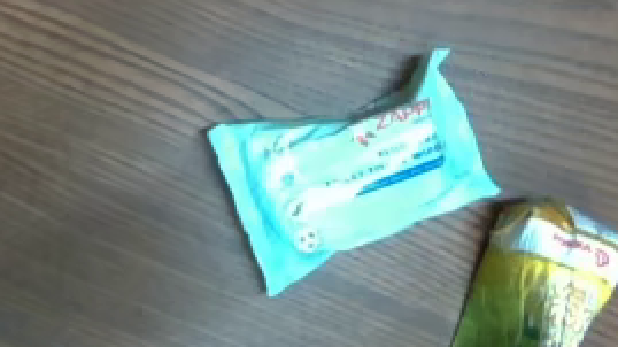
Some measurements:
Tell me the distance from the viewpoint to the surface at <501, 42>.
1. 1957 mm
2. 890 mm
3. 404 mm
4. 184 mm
3.
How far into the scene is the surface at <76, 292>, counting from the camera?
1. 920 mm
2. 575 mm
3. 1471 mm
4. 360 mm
4.
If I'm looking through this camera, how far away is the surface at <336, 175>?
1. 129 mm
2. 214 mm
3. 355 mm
3.
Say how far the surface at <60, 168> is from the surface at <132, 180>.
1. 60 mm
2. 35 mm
2.
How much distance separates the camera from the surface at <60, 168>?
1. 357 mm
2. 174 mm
1.
